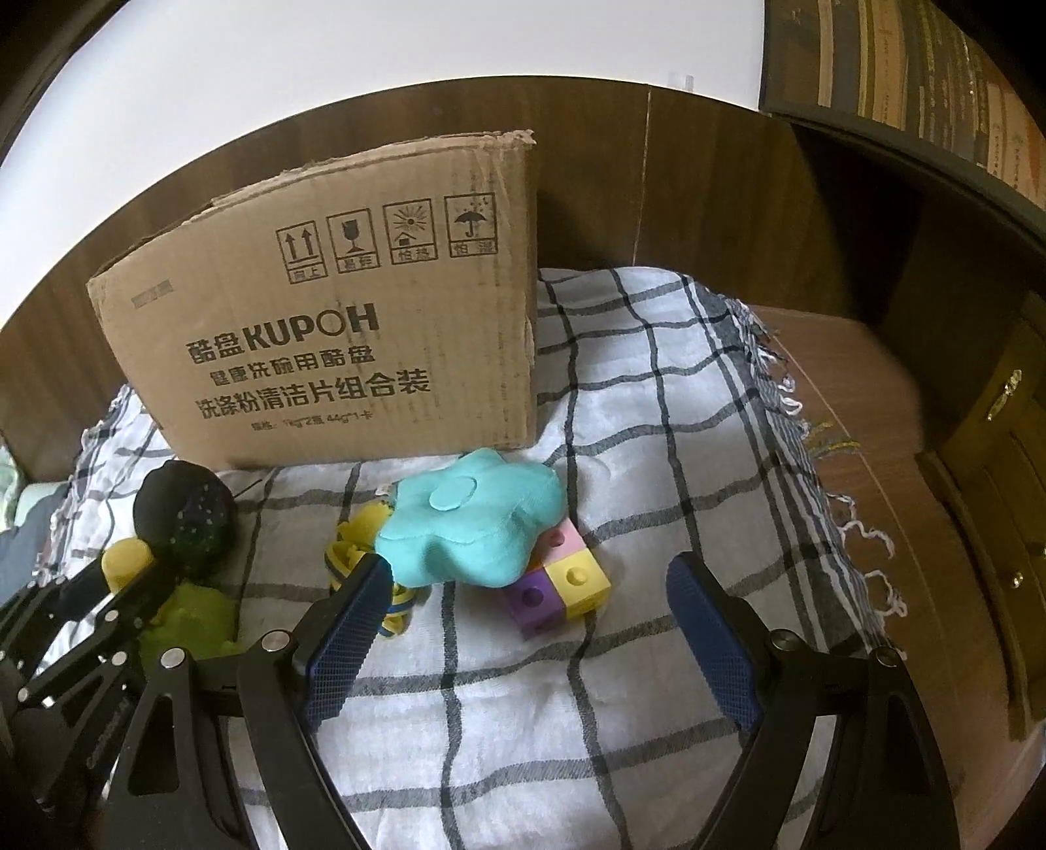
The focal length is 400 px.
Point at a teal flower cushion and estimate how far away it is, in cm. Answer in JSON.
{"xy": [471, 524], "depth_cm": 13.6}
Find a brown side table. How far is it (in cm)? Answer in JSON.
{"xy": [851, 406], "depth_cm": 26.2}
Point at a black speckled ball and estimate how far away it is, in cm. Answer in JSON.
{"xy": [186, 516], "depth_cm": 13.5}
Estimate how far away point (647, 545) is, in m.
0.173
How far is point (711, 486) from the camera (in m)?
0.190
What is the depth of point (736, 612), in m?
0.077
